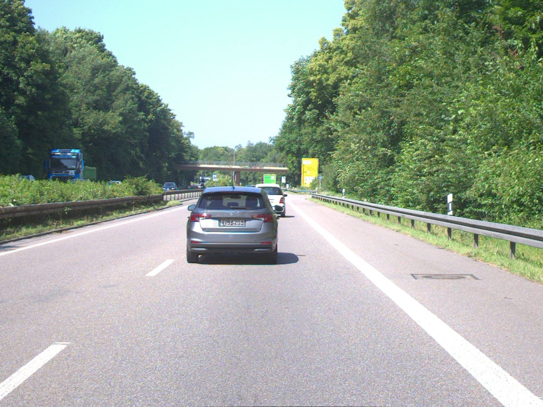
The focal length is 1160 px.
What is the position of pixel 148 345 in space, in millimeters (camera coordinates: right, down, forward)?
(-1160, 1331, 10993)

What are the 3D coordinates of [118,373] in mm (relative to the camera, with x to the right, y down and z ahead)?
(-1217, 1348, 9266)

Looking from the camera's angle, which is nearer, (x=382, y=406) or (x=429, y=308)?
(x=382, y=406)

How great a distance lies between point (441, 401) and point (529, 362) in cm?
204

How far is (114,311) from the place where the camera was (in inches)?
541

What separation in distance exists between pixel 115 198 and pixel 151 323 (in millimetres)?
37547

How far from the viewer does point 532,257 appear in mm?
23296

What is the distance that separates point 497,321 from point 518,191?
17.6 meters

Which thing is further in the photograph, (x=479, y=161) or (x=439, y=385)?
(x=479, y=161)

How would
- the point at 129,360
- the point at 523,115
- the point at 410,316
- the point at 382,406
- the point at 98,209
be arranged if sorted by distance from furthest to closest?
the point at 98,209
the point at 523,115
the point at 410,316
the point at 129,360
the point at 382,406

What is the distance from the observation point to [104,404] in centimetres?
808

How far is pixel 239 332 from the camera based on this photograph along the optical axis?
1200cm

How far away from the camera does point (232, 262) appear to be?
22.6 meters

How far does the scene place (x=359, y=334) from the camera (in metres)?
11.8

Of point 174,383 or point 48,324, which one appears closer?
point 174,383

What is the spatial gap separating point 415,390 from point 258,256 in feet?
38.3

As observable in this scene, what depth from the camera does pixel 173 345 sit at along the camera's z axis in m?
11.0

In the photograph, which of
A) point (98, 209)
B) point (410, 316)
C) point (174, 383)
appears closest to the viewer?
point (174, 383)

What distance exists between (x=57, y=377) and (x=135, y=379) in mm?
606

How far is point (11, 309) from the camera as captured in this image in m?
13.9

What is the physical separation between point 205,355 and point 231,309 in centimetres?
373

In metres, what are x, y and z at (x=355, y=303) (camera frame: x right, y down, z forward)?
(1.08, 1.27, 14.91)

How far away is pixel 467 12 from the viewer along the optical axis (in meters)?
49.2
